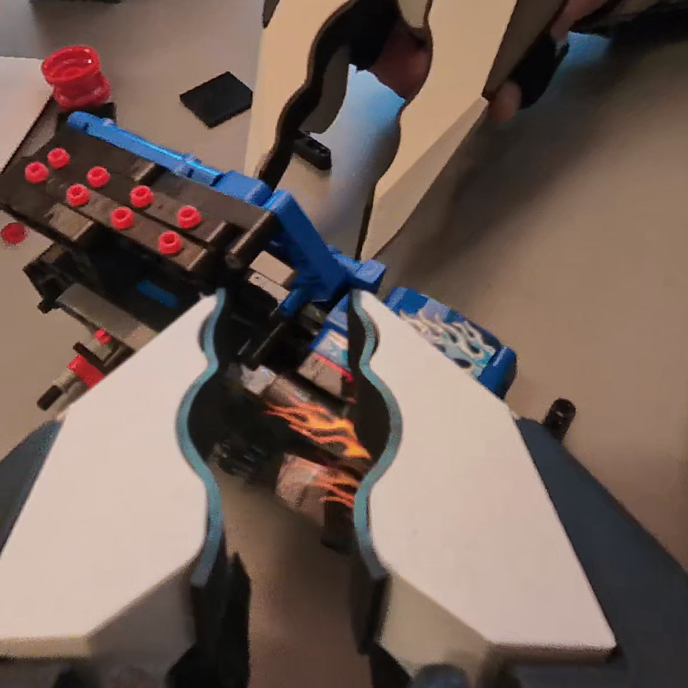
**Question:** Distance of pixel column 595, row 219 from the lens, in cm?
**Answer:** 26.4 centimetres.

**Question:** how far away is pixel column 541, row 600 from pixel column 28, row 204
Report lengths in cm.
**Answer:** 15.0 centimetres.

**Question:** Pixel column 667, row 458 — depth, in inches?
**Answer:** 8.1 inches.

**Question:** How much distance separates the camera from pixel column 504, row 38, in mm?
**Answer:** 191 millimetres.

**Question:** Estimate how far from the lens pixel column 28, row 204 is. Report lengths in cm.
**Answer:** 15.1 centimetres.

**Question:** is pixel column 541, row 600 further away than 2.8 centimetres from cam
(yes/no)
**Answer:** Yes.

